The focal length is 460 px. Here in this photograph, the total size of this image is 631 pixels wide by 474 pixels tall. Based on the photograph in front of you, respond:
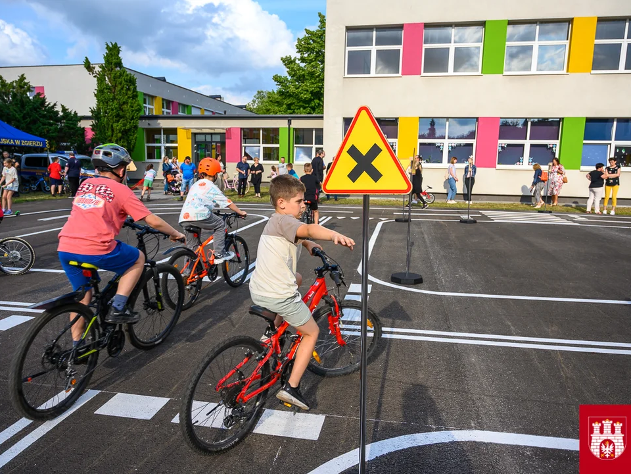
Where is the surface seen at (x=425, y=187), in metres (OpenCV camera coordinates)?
(5.48, -2.47, 23.21)

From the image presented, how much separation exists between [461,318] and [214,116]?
86.5ft

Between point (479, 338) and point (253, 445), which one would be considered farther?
point (479, 338)

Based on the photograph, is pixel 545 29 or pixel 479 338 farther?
pixel 545 29

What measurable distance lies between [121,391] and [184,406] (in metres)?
1.28

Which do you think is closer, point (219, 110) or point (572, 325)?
point (572, 325)

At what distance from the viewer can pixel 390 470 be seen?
292cm

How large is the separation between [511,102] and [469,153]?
291 cm

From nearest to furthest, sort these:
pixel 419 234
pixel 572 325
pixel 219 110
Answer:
pixel 572 325 → pixel 419 234 → pixel 219 110

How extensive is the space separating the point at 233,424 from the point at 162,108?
43.4m

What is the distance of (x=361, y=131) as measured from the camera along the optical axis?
315 cm

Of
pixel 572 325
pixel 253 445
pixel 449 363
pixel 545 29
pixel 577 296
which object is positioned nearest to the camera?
pixel 253 445

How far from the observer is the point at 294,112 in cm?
4410

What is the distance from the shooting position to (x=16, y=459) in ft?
9.72

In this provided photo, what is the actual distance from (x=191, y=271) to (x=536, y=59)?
70.6ft

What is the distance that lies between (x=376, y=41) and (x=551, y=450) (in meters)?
23.0

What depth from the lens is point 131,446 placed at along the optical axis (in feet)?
10.3

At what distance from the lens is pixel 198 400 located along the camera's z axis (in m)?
2.98

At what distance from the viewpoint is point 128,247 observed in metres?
4.24

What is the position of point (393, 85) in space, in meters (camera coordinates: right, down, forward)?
(3.83, -7.43, 22.94)

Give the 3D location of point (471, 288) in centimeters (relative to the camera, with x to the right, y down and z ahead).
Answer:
(246, 80, 737)

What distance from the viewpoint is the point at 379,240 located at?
11615 millimetres

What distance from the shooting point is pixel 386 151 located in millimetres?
3088
